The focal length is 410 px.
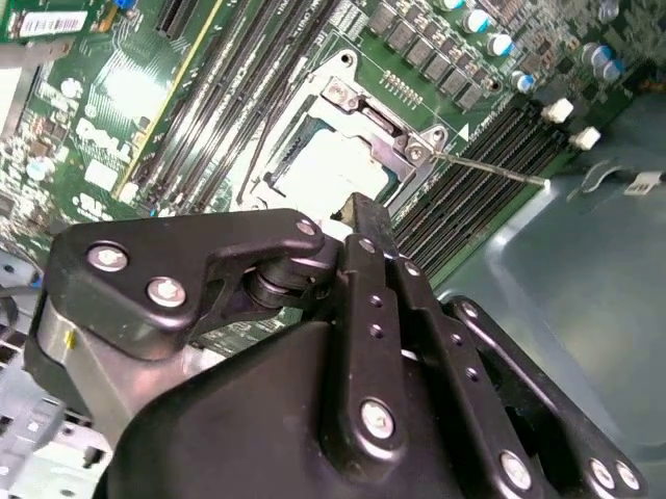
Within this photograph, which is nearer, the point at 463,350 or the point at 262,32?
the point at 463,350

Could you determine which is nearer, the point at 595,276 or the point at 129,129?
the point at 595,276

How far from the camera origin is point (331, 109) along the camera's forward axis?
186 mm

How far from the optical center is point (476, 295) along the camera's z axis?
0.713 feet

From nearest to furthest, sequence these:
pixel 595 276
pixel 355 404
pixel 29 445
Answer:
pixel 355 404 → pixel 595 276 → pixel 29 445

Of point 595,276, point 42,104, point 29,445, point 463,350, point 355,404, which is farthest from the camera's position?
point 29,445

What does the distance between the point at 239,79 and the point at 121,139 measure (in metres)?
0.07

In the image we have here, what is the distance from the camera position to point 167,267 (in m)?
0.08

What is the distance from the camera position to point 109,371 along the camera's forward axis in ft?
0.22

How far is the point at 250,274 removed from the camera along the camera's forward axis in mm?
113

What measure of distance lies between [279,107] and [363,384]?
15.2 cm

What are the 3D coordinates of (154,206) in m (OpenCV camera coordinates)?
(-0.086, -0.019, 0.200)

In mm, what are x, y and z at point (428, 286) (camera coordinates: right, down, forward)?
(29, 12, 126)

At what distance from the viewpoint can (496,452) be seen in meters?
0.07

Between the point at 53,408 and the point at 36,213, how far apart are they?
119 millimetres

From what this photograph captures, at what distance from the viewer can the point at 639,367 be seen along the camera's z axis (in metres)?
0.13

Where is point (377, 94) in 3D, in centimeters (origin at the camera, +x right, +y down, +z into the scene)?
(2.1, -7.0, 18.9)

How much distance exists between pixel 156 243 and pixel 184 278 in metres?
0.01

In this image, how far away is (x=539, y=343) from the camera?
0.560ft

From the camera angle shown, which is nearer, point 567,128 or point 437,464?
point 437,464

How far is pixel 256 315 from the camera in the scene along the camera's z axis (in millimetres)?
112

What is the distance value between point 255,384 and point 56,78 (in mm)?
187

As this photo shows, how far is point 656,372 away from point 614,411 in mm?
18
